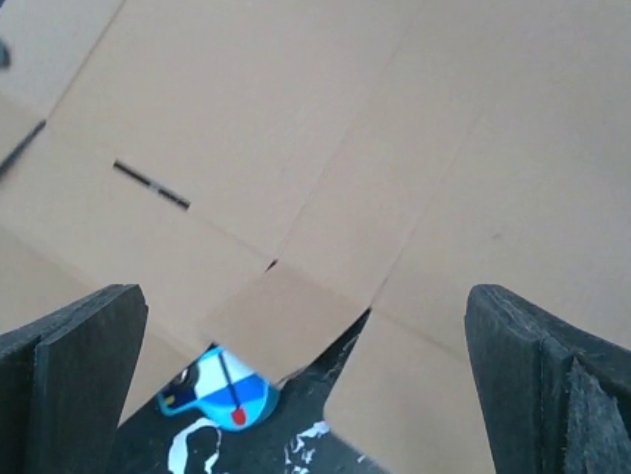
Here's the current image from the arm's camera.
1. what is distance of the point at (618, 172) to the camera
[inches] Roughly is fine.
Approximately 10in
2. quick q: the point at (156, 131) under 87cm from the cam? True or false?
True
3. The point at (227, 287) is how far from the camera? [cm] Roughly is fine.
Approximately 32cm
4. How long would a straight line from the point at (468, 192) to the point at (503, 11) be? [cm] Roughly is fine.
Approximately 10cm
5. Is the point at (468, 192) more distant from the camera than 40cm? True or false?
False
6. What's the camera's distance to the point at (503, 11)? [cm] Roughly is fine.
Approximately 29cm
